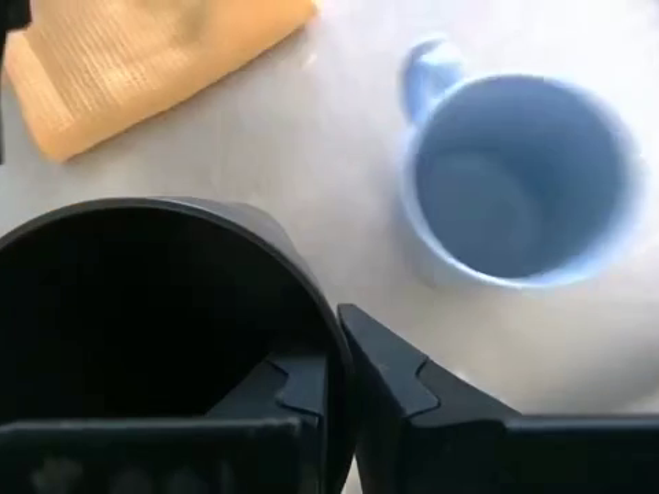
[request] Depth reading at the handle seen at (430, 77)? (in inches)
[reply] approx. 7.7 in
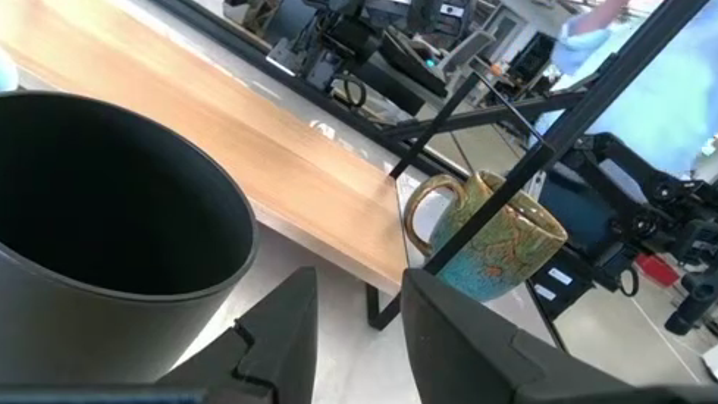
[request] Depth reading at pixel (18, 266)? (in inches)
[reply] approx. 3.4 in
